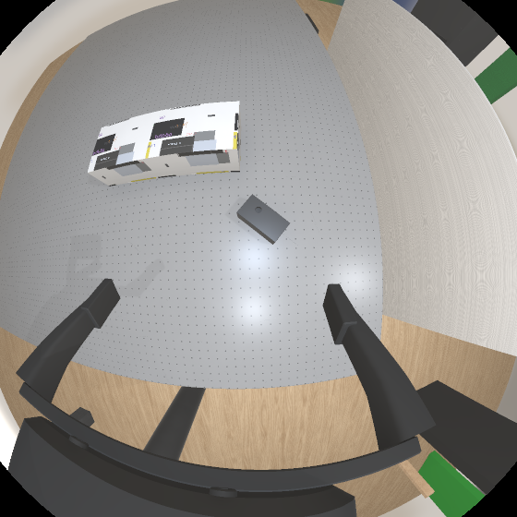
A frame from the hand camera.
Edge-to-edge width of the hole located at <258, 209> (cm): 1.0 cm
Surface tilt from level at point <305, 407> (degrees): 0 degrees
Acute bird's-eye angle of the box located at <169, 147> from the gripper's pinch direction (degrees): 1 degree
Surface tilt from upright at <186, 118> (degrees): 90 degrees
